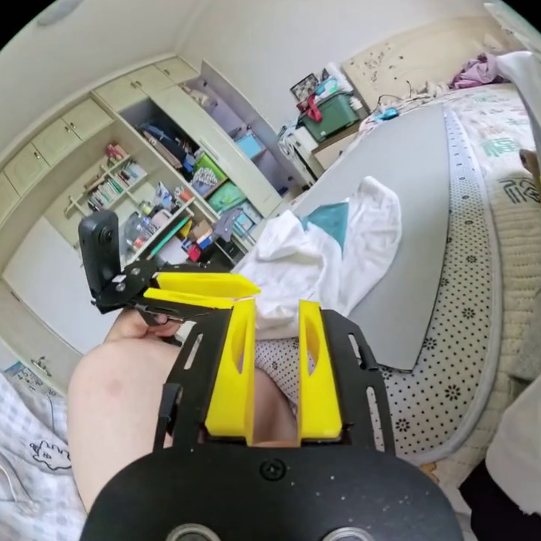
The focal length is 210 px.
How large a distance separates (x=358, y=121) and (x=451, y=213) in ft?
5.923

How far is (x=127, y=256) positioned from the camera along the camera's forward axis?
1.816m

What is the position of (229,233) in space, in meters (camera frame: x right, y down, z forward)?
(-0.327, -0.296, 1.677)

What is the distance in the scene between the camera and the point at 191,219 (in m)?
2.183

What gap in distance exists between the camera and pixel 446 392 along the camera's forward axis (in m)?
0.093

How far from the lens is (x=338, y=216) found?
338 mm

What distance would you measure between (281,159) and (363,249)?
270.2 cm

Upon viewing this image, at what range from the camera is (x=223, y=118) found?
92.76 inches

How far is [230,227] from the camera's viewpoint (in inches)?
66.33

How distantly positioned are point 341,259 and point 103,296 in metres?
0.269

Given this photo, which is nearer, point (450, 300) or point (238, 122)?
point (450, 300)

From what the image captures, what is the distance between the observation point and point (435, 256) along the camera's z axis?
6.79 inches

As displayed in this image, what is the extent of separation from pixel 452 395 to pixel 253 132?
9.842ft

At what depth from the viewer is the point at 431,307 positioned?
141mm

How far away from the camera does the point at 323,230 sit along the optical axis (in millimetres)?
335

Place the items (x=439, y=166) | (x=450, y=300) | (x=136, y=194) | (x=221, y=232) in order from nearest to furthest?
(x=450, y=300) → (x=439, y=166) → (x=221, y=232) → (x=136, y=194)

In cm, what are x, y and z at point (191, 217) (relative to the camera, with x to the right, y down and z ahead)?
(-83.2, -57.5, 216.9)

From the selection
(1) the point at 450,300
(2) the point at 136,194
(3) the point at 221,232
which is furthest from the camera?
(2) the point at 136,194

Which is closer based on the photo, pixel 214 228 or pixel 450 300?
pixel 450 300

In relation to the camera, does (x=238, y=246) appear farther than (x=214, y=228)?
Yes

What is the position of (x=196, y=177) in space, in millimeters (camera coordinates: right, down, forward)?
(-749, -975, 2044)

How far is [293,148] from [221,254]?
4.080 feet

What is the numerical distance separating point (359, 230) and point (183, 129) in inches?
96.60
